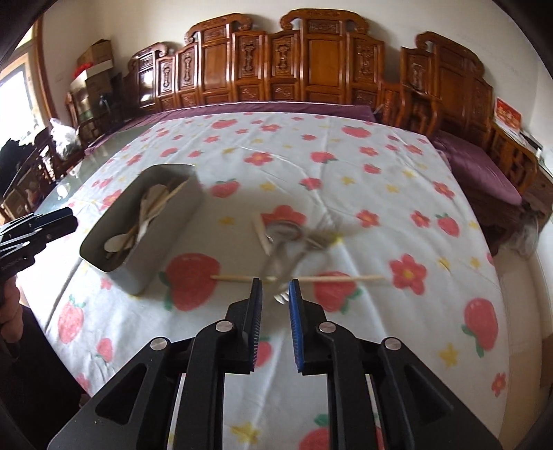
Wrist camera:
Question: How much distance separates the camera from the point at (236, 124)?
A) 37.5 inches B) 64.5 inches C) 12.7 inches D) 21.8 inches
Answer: D)

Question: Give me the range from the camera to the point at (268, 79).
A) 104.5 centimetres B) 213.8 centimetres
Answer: A)

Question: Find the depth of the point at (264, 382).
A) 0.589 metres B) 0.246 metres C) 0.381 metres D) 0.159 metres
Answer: D)

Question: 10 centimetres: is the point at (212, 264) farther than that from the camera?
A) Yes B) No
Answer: A)

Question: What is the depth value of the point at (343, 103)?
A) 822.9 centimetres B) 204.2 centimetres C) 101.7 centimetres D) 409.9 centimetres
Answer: C)

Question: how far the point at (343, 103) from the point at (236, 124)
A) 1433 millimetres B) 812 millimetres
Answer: B)

